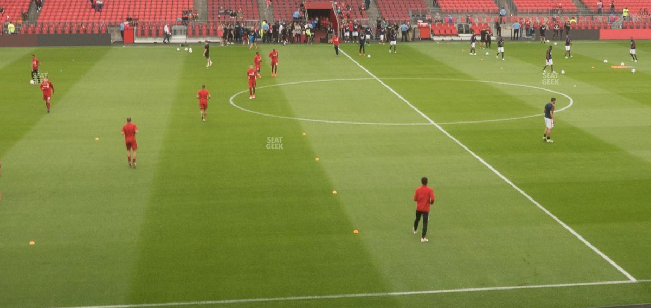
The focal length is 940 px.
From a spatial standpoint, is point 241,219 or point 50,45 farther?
point 50,45

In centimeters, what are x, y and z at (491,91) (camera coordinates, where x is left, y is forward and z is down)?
(-692, 3878, -257)

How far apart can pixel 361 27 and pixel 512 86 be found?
1870 centimetres

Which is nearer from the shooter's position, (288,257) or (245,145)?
(288,257)

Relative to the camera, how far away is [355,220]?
21.0 metres

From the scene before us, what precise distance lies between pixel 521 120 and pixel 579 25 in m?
34.4

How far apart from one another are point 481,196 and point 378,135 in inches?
307

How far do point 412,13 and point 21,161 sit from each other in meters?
43.3

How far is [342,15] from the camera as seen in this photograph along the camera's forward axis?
215ft

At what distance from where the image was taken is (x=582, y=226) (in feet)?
66.1

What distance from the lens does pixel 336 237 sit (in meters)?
19.8

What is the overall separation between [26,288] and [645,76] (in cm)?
3336

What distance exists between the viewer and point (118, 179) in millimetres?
24698

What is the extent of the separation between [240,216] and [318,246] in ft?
8.95

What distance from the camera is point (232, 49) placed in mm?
58077

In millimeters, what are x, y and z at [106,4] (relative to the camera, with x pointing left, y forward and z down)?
(14797, 65024, -10168)

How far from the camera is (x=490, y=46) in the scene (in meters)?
58.8

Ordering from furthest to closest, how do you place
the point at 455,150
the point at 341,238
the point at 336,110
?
the point at 336,110
the point at 455,150
the point at 341,238

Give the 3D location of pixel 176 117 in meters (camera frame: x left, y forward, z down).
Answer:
(5.16, 33.54, -1.30)

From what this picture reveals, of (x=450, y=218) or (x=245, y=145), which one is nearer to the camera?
(x=450, y=218)

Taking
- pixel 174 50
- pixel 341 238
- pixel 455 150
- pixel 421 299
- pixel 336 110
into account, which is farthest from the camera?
pixel 174 50

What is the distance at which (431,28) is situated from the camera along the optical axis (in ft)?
210

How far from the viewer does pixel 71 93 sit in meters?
39.2
